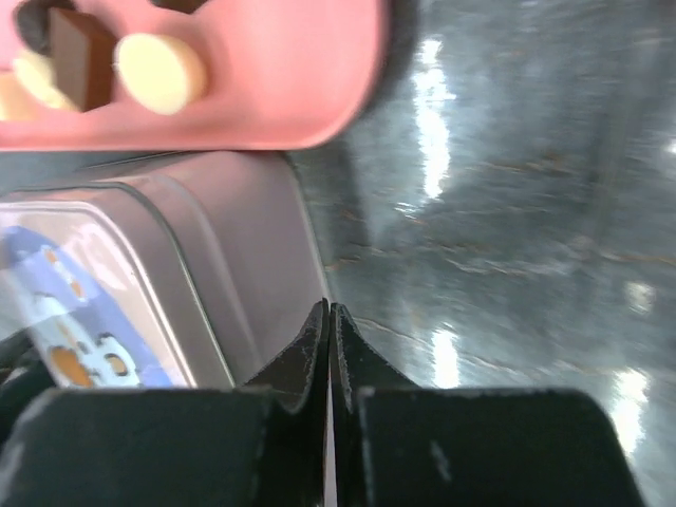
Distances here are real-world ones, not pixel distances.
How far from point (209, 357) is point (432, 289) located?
0.077 meters

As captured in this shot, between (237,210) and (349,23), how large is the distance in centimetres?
6.4

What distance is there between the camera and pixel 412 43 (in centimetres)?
11.1

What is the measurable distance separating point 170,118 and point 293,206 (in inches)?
2.76

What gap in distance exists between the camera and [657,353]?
0.370ft

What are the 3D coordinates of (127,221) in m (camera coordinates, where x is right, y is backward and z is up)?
(-0.056, -0.109, 0.009)

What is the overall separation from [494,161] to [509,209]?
0.015m

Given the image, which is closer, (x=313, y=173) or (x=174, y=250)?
(x=174, y=250)

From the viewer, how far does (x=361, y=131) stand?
0.433 ft

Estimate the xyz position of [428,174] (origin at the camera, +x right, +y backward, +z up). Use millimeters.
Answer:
(28, -126, 24)

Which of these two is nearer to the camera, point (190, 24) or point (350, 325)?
point (350, 325)

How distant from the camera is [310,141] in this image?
129 millimetres

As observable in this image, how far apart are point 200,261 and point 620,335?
12.2 cm

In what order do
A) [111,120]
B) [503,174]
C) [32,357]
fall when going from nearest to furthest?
[503,174]
[111,120]
[32,357]

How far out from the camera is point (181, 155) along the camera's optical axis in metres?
0.162

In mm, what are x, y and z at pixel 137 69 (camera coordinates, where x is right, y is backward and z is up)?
(-72, -148, 67)

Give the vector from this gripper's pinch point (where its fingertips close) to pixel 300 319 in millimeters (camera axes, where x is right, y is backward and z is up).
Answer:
(-12, -10, -4)

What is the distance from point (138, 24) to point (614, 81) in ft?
0.535

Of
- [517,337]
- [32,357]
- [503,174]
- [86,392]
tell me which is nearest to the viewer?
[86,392]

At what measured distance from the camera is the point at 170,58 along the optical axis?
0.136 meters

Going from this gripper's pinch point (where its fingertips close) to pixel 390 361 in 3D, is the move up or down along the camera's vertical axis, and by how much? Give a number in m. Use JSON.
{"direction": "down", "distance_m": 0.024}

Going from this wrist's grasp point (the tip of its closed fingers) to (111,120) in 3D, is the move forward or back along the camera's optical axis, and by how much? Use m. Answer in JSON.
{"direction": "forward", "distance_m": 0.051}

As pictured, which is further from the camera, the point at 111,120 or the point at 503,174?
the point at 111,120

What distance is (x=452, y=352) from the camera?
15.3 cm

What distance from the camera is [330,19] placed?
11.7 centimetres

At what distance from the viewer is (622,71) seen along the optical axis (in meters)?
0.090

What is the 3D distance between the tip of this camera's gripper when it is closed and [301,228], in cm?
3.2
